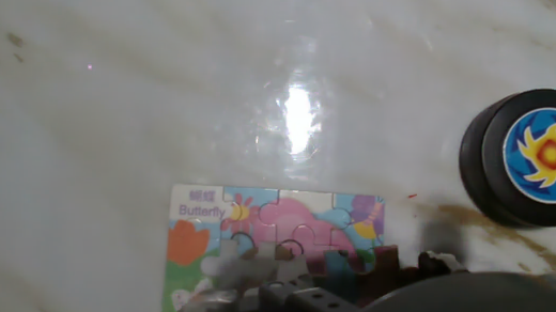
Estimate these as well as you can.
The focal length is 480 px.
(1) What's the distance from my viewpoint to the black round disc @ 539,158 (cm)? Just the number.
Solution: 25.0
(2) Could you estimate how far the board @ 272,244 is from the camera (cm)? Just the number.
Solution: 27.1
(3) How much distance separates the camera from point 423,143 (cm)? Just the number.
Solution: 28.0
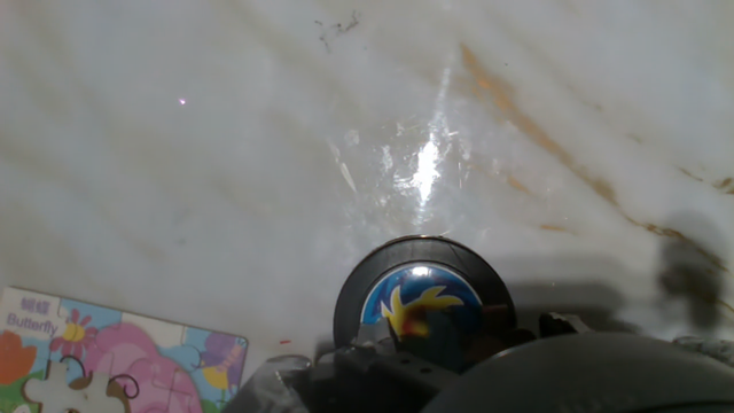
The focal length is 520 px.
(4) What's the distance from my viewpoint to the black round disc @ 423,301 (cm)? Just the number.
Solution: 19.9
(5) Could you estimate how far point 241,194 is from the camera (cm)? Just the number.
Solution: 24.3
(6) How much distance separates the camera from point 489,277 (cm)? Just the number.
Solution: 20.0
